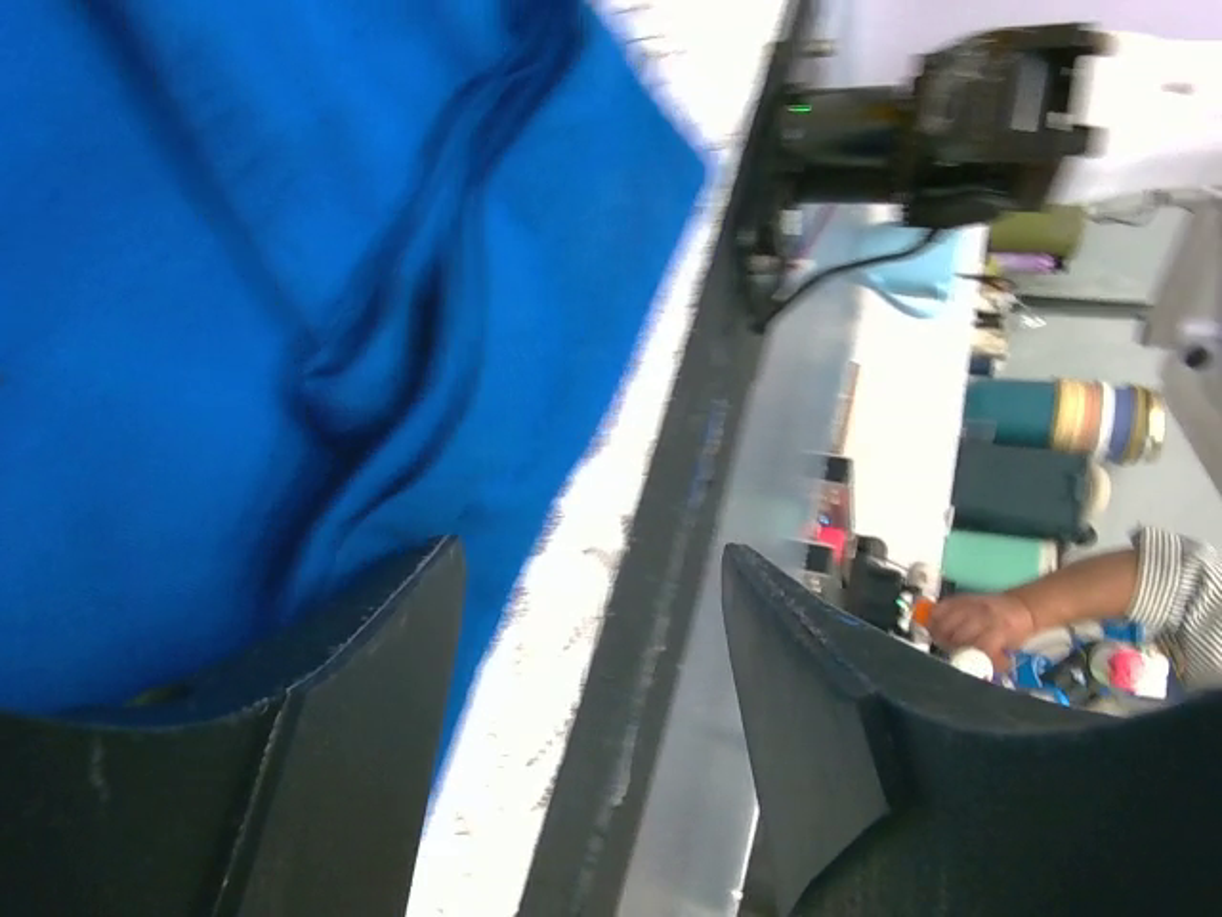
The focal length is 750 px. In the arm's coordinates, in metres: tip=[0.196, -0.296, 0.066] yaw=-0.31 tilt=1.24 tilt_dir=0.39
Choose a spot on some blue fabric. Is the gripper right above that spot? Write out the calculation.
Blue fabric: pixel (337, 249)
Going straight down, the gripper lands at: (451, 533)
Gap right in the image ≈ -0.021 m
Gap up in the image ≈ 0.059 m
Image right, in the arm's axes = (cos(yaw), sin(yaw)) = (cos(-0.31), sin(-0.31)) = (0.952, -0.305)
Image up, in the arm's axes = (-sin(yaw), cos(yaw)) = (0.305, 0.952)
Move = gap right * image right + gap up * image up = -0.021 * (0.952, -0.305) + 0.059 * (0.305, 0.952) = (-0.002, 0.063) m
Target = tip + move = (0.196, -0.296) + (-0.002, 0.063) = (0.194, -0.233) m
Length of the move = sqrt((-0.002)^2 + 0.063^2) = 0.063 m
Lined up (within 0.02 m)? 0.063 >= 0.02, so no
